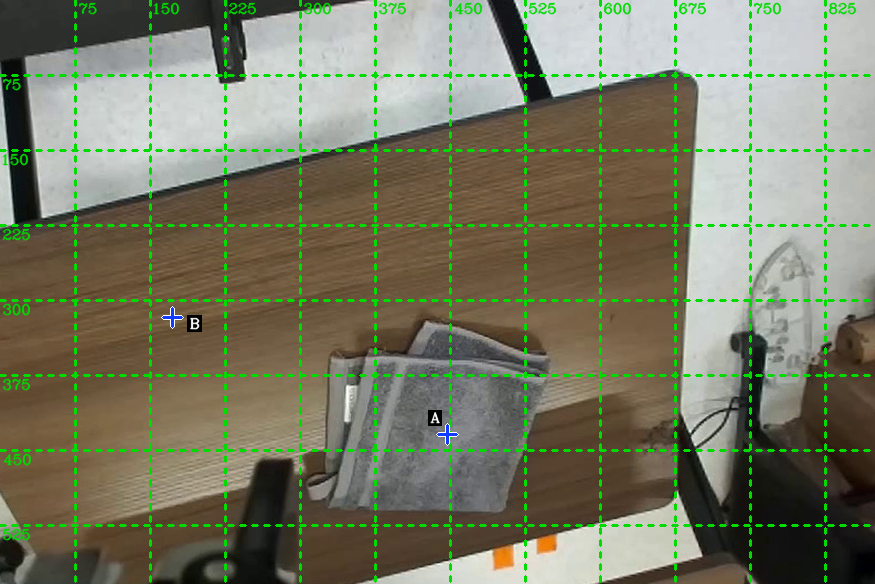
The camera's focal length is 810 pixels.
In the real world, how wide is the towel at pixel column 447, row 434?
19.3 centimeters
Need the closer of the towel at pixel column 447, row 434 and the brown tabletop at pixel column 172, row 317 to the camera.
the brown tabletop
